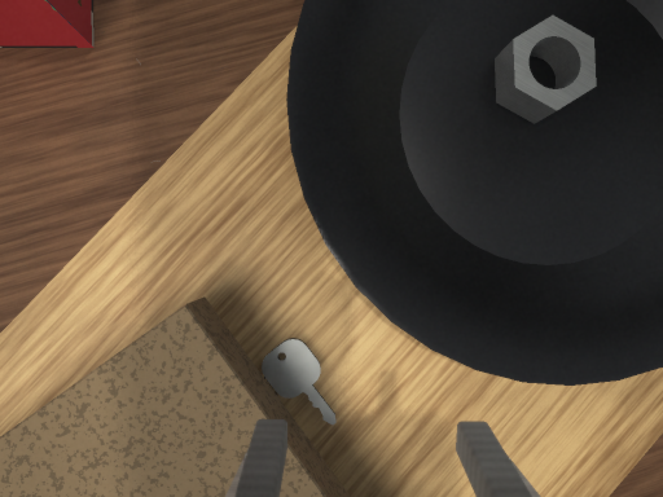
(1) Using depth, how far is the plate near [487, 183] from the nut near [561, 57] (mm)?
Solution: 69 mm
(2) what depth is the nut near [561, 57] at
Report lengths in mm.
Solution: 214 mm
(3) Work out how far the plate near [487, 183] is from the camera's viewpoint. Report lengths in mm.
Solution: 221 mm
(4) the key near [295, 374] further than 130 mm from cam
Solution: yes
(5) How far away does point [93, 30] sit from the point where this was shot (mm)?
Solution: 216 mm
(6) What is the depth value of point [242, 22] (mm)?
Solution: 221 mm
